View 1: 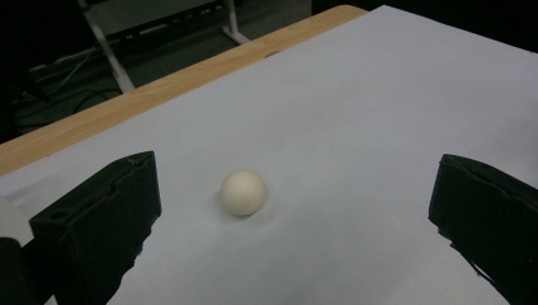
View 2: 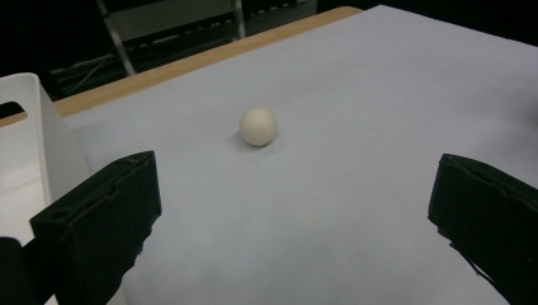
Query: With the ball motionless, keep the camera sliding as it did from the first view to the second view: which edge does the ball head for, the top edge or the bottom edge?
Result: The top edge.
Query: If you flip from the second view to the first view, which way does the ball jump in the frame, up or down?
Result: Down.
